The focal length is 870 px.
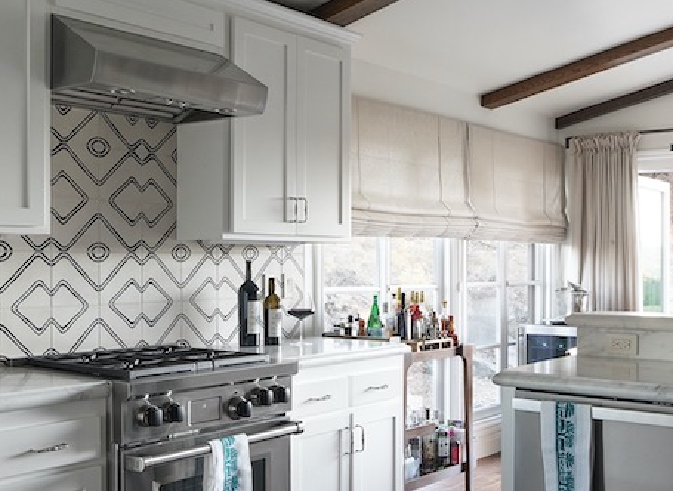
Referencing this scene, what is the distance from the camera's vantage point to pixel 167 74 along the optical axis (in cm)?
304

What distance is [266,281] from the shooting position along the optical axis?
411cm

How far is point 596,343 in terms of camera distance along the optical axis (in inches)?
133

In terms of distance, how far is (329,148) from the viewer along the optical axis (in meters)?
3.98

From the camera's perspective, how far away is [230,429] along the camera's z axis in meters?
3.13

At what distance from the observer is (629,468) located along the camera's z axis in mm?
2654

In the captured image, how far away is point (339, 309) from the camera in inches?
187

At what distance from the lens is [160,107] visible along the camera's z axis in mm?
3426

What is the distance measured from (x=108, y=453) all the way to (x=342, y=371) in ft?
3.81

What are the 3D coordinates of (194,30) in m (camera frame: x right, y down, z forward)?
(-0.54, -0.83, 3.43)

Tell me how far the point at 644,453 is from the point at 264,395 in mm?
1355

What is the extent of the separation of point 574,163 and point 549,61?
133 centimetres

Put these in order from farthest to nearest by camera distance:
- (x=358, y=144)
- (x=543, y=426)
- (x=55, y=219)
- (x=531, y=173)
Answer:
(x=531, y=173), (x=358, y=144), (x=55, y=219), (x=543, y=426)

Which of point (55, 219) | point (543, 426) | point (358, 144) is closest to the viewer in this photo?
point (543, 426)

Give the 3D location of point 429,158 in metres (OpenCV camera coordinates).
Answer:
(0.55, -0.51, 5.13)

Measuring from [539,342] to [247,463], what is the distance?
3.30 m

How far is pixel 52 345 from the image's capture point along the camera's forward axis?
3.34m

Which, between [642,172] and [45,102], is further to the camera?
[642,172]

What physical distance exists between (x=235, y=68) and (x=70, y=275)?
1017 mm

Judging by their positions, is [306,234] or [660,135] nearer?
[306,234]

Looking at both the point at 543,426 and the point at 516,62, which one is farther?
the point at 516,62

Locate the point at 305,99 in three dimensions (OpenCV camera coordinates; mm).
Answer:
(-133, -640, 3879)

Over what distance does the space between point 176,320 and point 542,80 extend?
2998 mm
